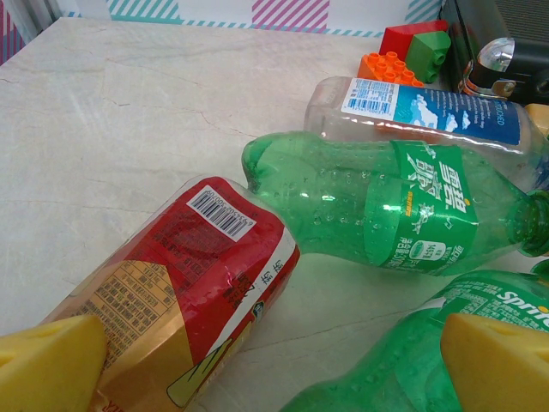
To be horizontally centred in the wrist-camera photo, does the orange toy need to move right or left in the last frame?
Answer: left
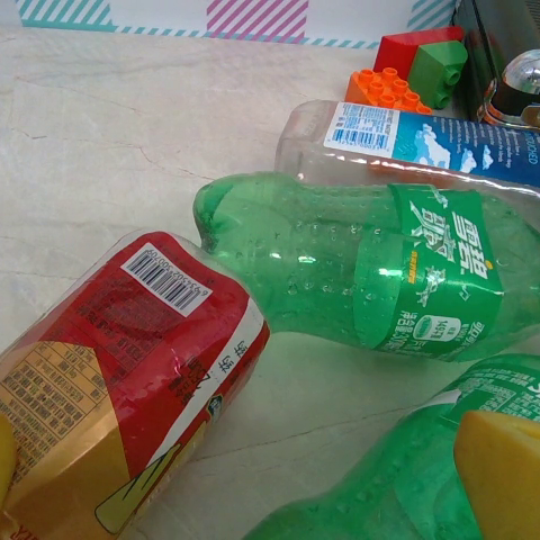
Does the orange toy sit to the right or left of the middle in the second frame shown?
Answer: right
